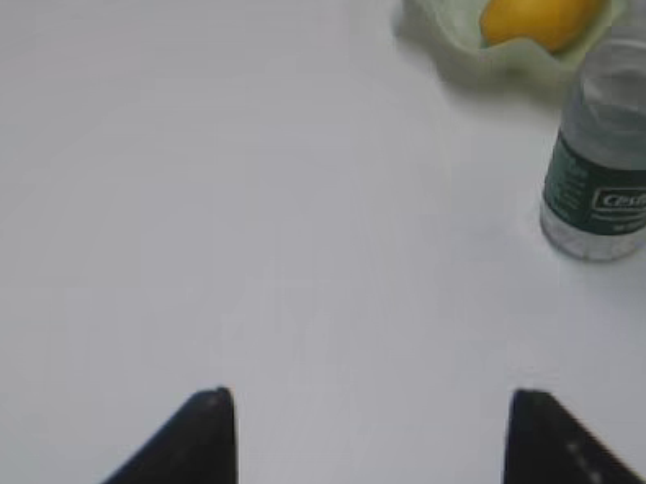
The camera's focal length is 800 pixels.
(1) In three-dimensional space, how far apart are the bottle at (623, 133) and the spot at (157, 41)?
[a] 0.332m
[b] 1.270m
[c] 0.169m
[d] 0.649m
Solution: a
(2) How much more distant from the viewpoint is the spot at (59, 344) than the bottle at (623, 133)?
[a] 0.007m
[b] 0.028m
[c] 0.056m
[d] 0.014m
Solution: c
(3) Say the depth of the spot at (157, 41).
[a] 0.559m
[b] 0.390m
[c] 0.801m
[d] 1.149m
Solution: a
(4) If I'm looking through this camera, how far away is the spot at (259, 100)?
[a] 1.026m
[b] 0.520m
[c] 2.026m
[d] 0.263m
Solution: b
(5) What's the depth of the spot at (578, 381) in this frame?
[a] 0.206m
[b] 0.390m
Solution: b
